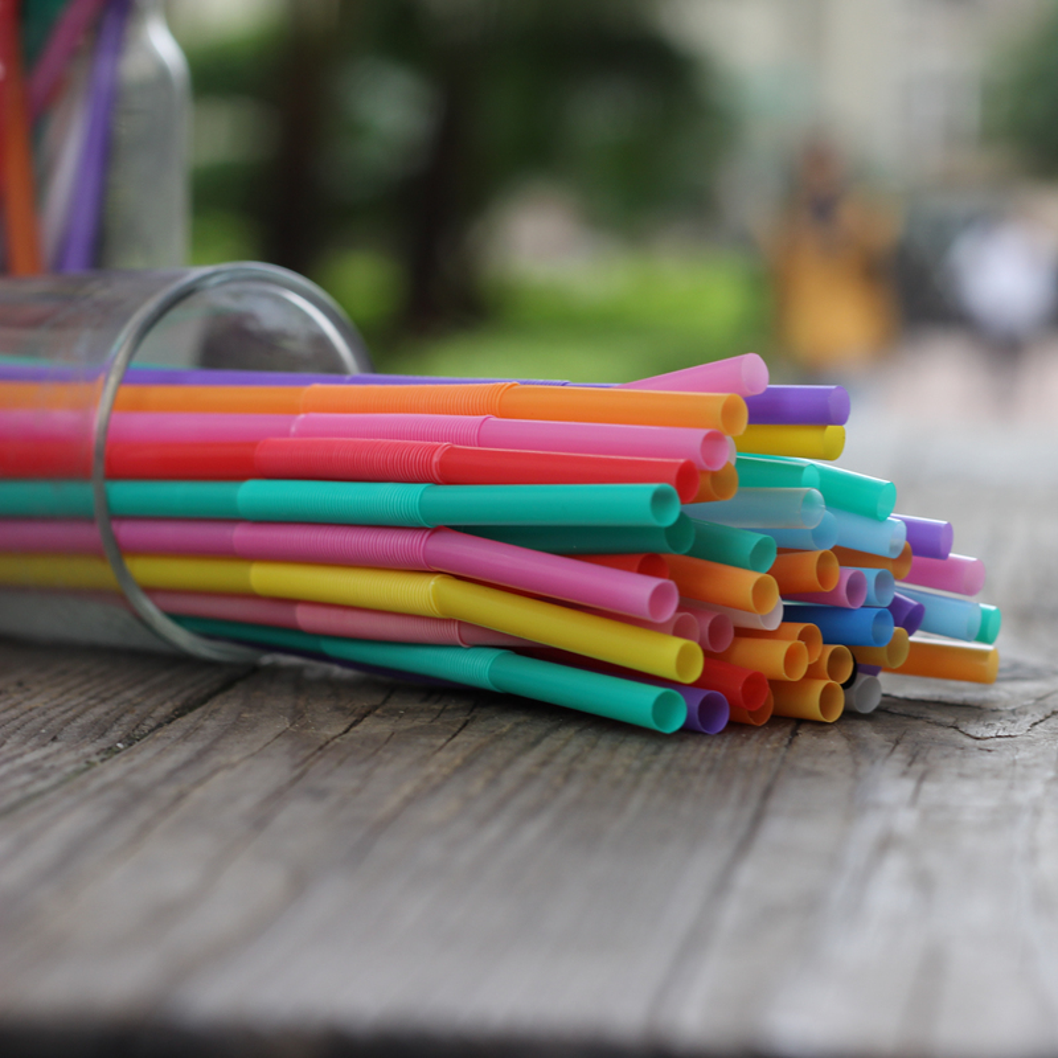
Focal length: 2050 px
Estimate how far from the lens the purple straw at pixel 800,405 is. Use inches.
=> about 12.7 in
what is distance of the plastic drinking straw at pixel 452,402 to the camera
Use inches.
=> about 13.2 in
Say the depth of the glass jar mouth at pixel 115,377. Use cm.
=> about 35.5 cm
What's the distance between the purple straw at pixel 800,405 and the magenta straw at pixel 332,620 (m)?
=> about 0.085 m
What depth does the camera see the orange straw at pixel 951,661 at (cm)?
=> about 34.7 cm
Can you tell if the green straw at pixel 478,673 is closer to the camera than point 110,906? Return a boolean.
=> false
